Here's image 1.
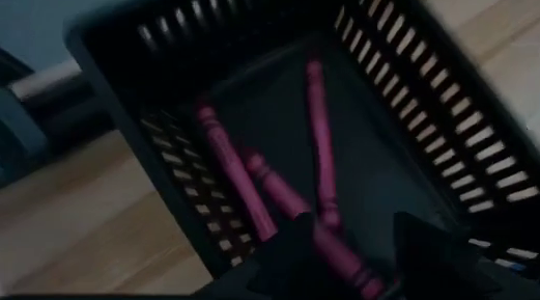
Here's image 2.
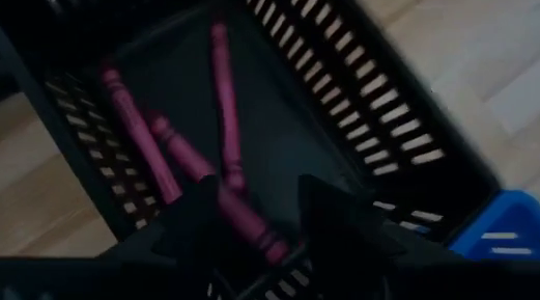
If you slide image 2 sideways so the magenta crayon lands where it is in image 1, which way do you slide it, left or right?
right

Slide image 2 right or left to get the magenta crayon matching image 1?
right

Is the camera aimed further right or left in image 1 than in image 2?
left

